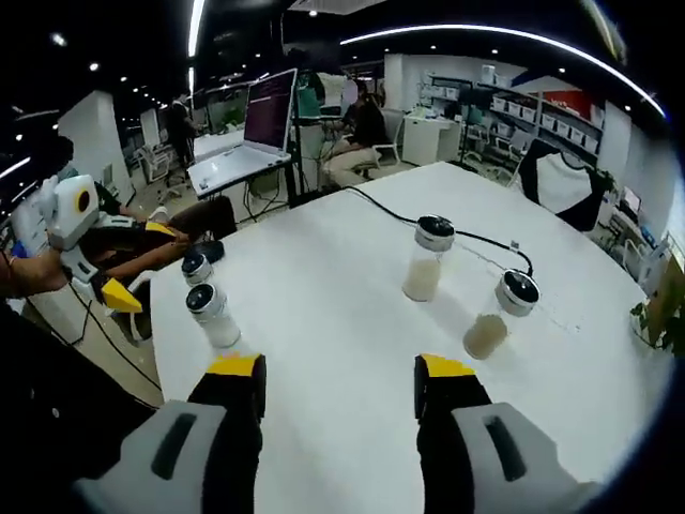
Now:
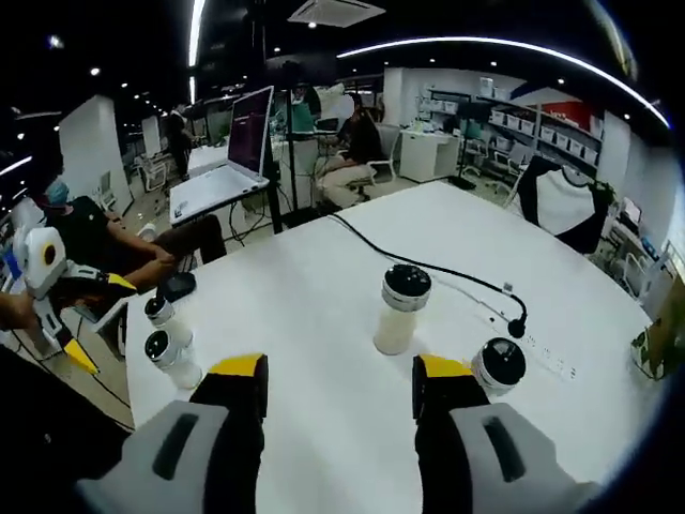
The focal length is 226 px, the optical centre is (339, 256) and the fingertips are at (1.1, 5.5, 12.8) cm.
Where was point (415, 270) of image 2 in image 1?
[440, 219]
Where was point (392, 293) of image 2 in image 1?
[424, 234]
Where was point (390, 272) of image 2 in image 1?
[420, 220]
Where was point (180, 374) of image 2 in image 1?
[218, 331]
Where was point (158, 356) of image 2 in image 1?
[202, 307]
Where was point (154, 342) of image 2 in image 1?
[198, 294]
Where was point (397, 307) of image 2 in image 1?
[428, 247]
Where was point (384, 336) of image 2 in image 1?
[414, 282]
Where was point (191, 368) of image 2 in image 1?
[229, 325]
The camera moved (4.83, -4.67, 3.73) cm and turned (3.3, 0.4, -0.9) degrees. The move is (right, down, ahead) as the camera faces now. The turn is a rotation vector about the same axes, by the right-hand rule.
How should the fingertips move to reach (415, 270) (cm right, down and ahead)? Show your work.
Same point in image 1: (440, 219)
Lens distortion: too large to triangulate
Depth: about 25.0 cm
Right of the camera: about 8.7 cm
Down from the camera: about 1.6 cm
Offset = (right, down, depth) - fingertips = (8.7, 1.6, 25.0) - (1.1, 5.5, 12.8) = (7.6, -3.9, 12.2) cm
Between the fingers? no
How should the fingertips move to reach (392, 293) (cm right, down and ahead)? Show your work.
Same point in image 1: (424, 234)
Lens distortion: small
With the camera's turn undone = (424, 234) rotated by (-3.3, -0.4, 0.9) degrees = (422, 248)
Disparity in y = 248 - 293 = -45 px
Pixels from centre = 248 - 256 = -8 px
Depth = (focal length * move down - pixels from centre * move ahead) / disparity = (226 * (-4.67) - (-8) * 3.73) / (-45) = (-1055.42 - (-29.84)) / (-45) = -1025.58 / (-45) = 22.8 cm
Right of the camera: about 5.5 cm
Down from the camera: about 3.9 cm
Offset = (right, down, depth) - fingertips = (5.5, 3.9, 22.8) - (1.1, 5.5, 12.8) = (4.4, -1.6, 10.0) cm
Between the fingers? no
